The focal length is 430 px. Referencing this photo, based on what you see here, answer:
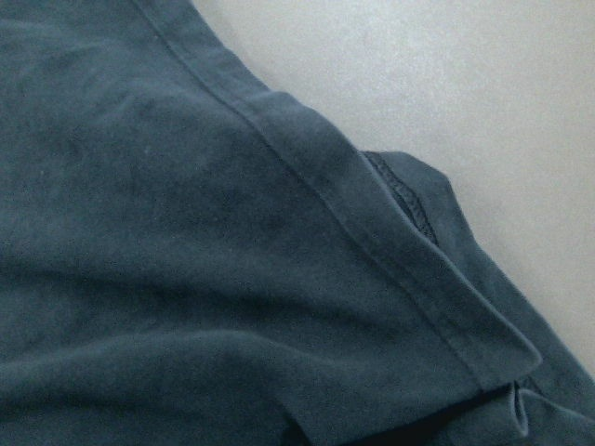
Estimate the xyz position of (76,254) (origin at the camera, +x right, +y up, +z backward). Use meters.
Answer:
(-0.089, -0.013, -0.173)

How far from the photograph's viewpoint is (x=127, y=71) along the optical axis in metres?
0.20

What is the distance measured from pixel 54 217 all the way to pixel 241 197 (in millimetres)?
83

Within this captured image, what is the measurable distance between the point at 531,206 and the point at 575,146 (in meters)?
0.03

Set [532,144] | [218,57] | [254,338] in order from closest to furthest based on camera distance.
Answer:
[254,338]
[532,144]
[218,57]

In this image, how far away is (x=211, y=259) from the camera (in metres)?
0.16

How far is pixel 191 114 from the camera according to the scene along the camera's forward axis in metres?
0.17

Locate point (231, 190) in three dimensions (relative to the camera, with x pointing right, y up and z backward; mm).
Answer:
(-26, 12, -165)

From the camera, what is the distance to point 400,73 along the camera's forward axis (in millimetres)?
195

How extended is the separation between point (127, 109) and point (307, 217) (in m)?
0.09

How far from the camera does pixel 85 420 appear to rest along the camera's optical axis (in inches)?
6.23

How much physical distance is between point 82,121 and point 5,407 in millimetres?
116

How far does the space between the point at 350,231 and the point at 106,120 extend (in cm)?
11.3

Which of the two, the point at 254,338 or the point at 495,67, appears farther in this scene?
the point at 495,67

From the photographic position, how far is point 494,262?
0.16 meters

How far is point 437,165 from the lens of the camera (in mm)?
180

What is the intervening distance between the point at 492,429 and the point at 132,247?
146 millimetres

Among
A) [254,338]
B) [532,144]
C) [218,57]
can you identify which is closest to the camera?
[254,338]

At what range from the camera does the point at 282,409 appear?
15.1 cm

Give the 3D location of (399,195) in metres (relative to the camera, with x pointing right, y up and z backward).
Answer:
(0.040, 0.010, -0.173)

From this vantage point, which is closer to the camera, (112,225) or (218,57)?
(112,225)

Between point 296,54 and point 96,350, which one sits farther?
point 296,54

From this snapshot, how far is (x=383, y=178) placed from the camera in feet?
0.57
